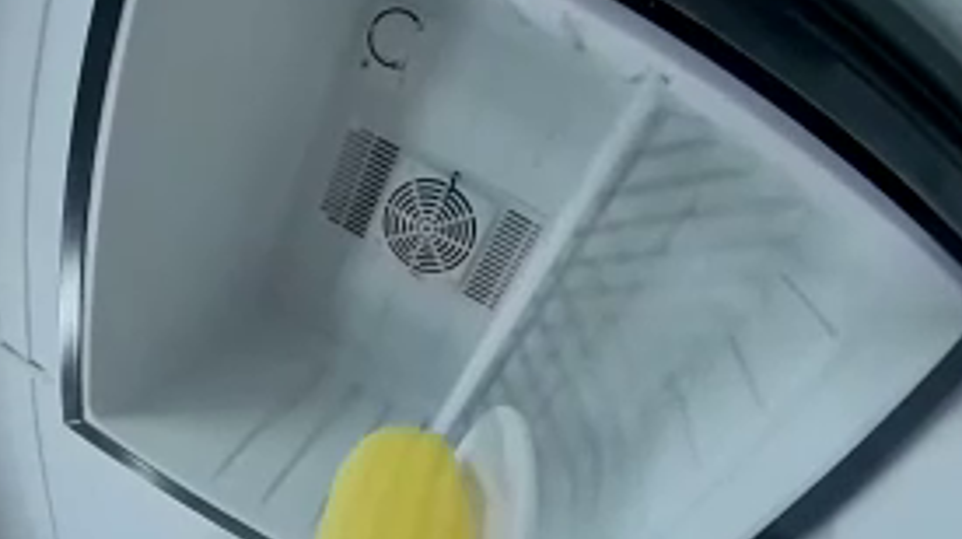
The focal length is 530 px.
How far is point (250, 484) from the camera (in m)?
0.369
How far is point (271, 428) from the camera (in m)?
0.415
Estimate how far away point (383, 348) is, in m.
0.508
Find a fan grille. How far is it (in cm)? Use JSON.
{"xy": [428, 229], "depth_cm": 44.0}
